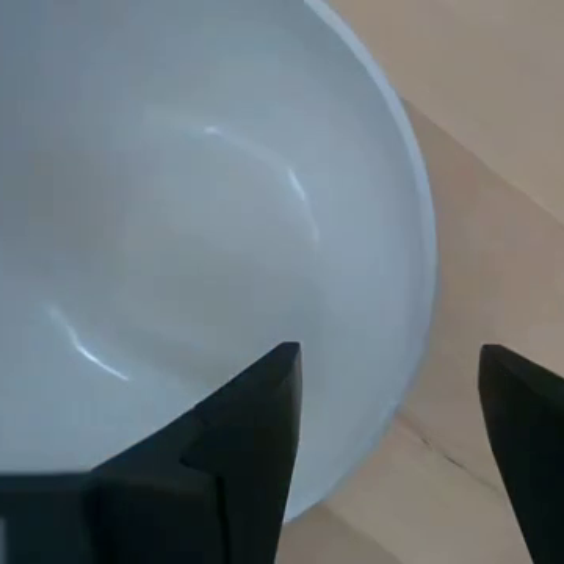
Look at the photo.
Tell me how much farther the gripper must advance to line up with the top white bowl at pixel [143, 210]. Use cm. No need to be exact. 8 cm.
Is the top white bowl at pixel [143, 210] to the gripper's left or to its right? Left.
